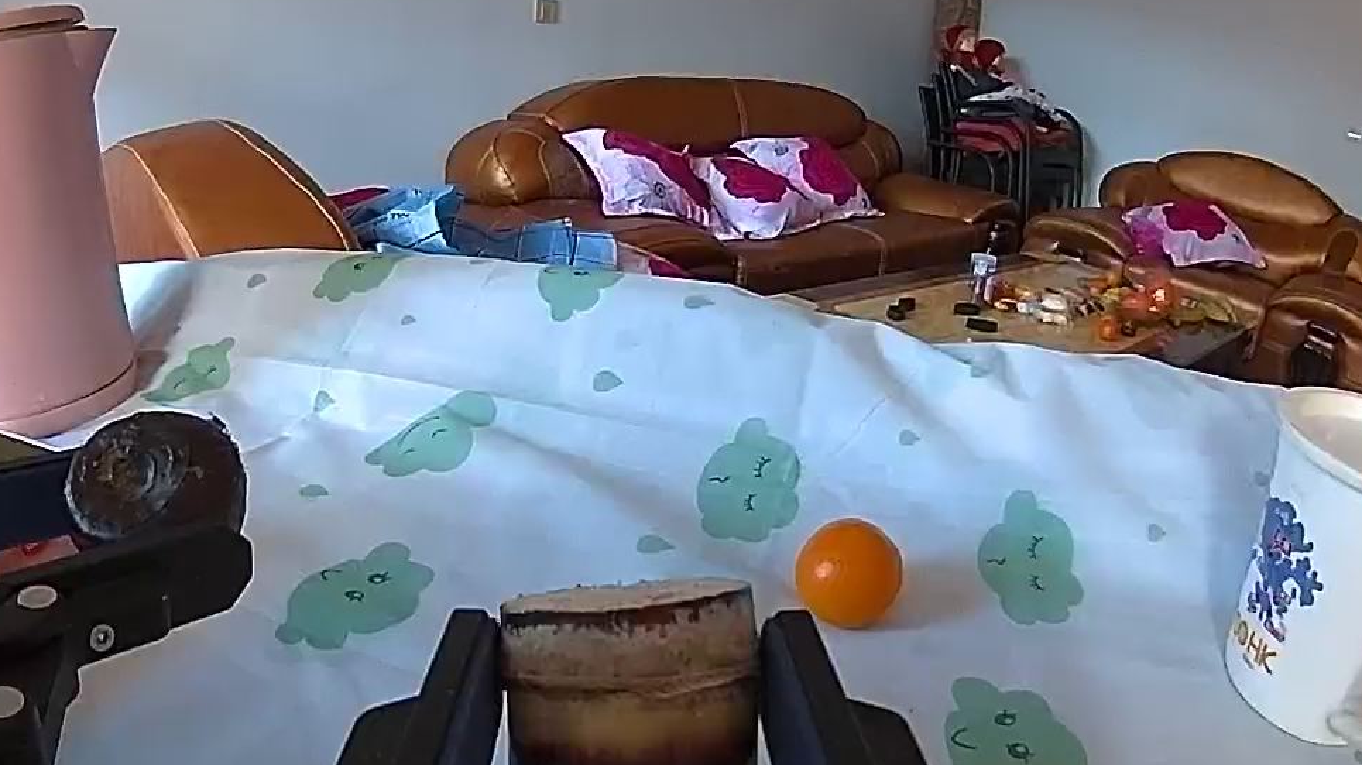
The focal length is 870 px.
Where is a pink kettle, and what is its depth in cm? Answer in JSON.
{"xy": [14, 314], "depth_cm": 37.6}
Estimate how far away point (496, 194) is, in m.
2.534
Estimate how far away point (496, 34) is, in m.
2.753
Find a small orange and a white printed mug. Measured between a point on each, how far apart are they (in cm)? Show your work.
Small orange: pixel (844, 569), depth ≈ 27.4 cm
White printed mug: pixel (1347, 638), depth ≈ 18.9 cm
Difference in the image plane ≈ 15.0 cm
Depth difference = 27.4 - 18.9 = 8.5 cm
Total distance = √(difference in the image plane² + depth difference²) = √(15.0² + 8.5²) = 17.2 cm
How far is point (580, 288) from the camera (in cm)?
43.6
